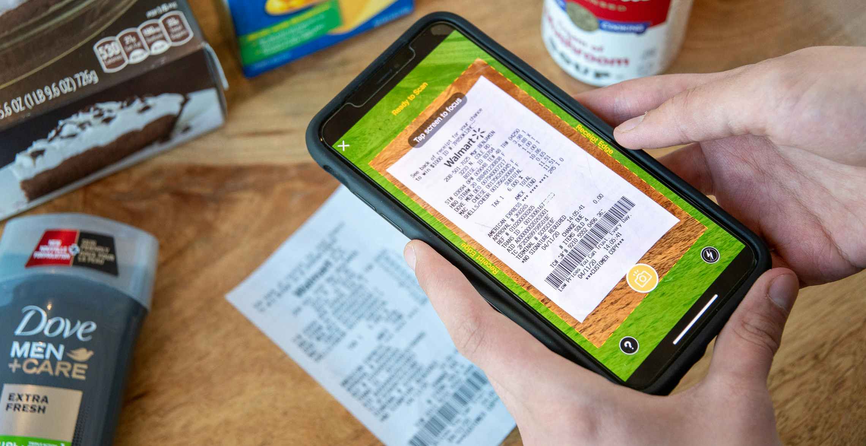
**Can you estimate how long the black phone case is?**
Around 0.150 metres

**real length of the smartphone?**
Around 0.148 metres

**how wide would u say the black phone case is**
Around 0.070 metres

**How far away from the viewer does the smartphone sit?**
Around 0.333 metres

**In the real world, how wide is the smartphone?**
Around 0.069 metres

